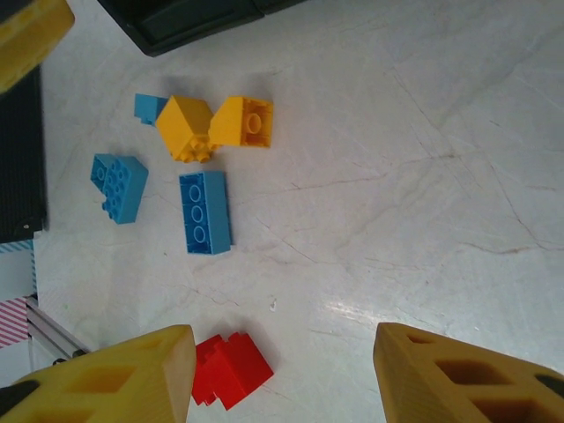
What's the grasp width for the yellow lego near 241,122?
41 millimetres.
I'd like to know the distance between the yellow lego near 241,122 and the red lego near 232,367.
174 millimetres.
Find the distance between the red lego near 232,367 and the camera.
253 millimetres.
